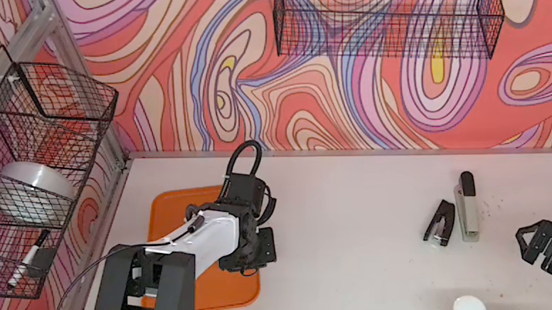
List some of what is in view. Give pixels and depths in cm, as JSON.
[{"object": "beige and black stapler", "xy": [466, 192], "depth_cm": 109.1}]
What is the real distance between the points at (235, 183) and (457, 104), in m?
0.579
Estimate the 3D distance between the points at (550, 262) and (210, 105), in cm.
79.2
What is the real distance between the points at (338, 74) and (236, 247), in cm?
52.1
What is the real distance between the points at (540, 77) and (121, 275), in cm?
93.6
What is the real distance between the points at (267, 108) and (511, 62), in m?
0.537
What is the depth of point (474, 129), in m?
1.219
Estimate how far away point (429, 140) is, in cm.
124.7
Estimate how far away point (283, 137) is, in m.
1.235
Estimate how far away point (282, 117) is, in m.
1.190
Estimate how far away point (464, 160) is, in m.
1.214
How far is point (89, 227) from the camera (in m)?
1.134
